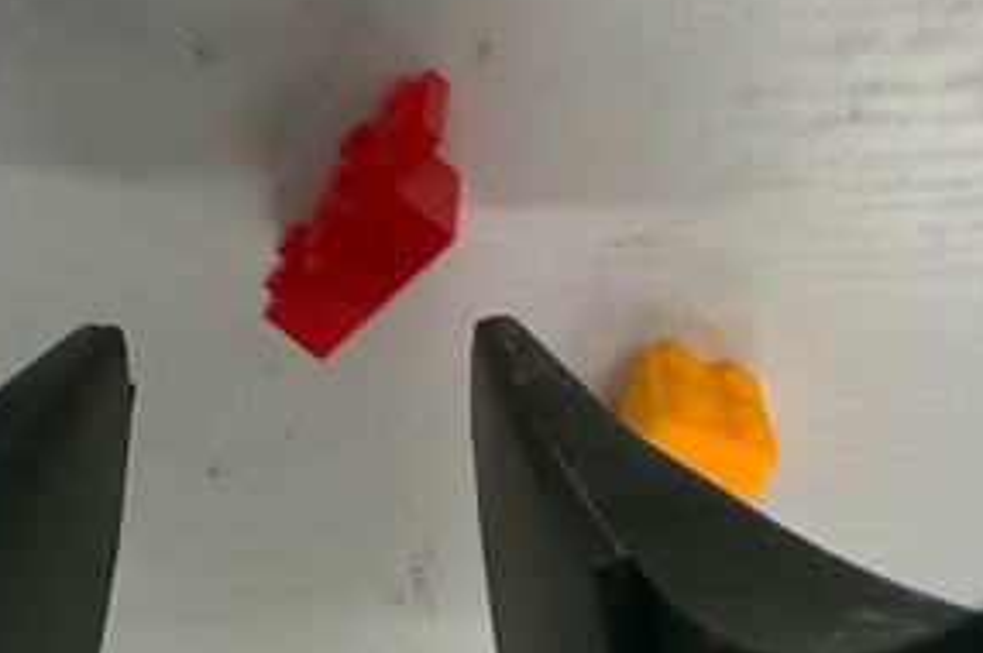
1. A curtain drawn across the picture starting from the left side would cover which first, the red lego near 390,207 or the orange brick near 702,414?
the red lego
2. Suppose the frame gets spun around a half turn. Would the orange brick near 702,414 then be to the left or right of the red lego near 390,207?
left
